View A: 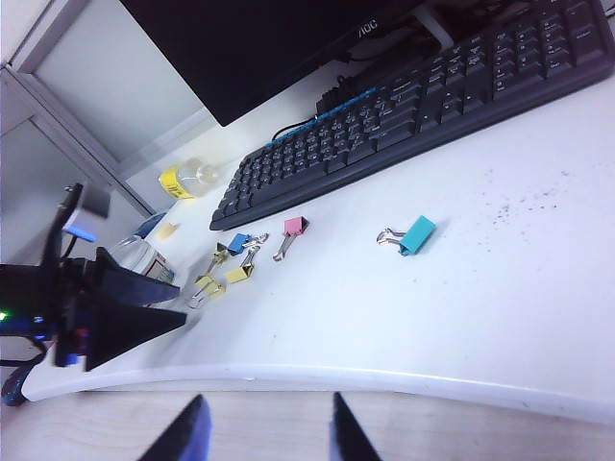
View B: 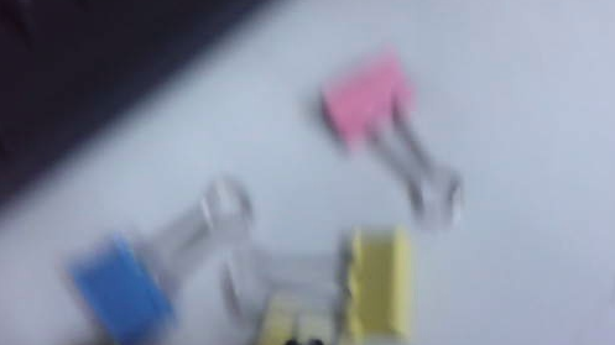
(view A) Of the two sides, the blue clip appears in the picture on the right.
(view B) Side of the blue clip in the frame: left.
